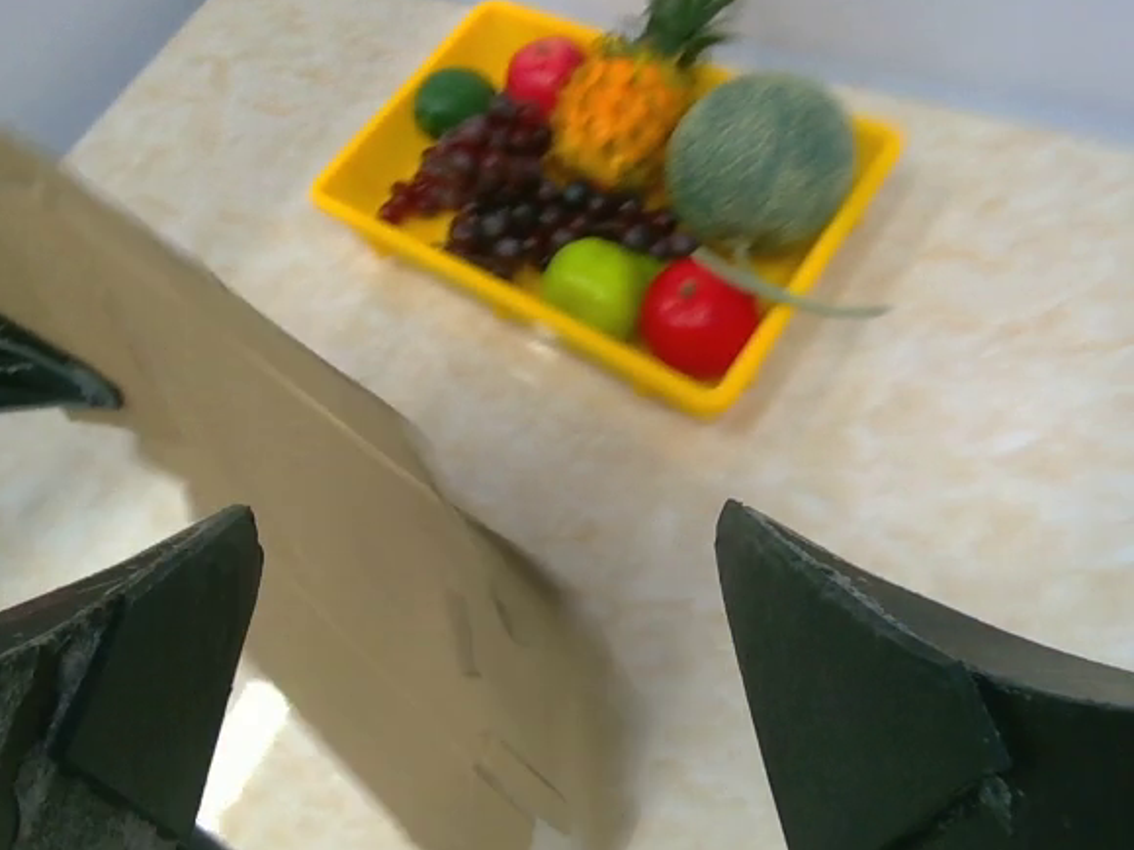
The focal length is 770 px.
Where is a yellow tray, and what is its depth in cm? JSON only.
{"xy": [384, 153], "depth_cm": 63.5}
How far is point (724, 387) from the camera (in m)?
0.457
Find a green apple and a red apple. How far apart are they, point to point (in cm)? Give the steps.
Green apple: pixel (597, 280), depth ≈ 50.5 cm
Red apple: pixel (697, 323), depth ≈ 47.5 cm
Difference in the image plane ≈ 6.7 cm
Depth difference = 50.5 - 47.5 = 3.0 cm
Straight-line distance = sqrt(difference in the image plane^2 + depth difference^2) = sqrt(6.7^2 + 3.0^2) = 7.3 cm
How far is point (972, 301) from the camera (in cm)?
51.4
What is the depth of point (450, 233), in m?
0.588
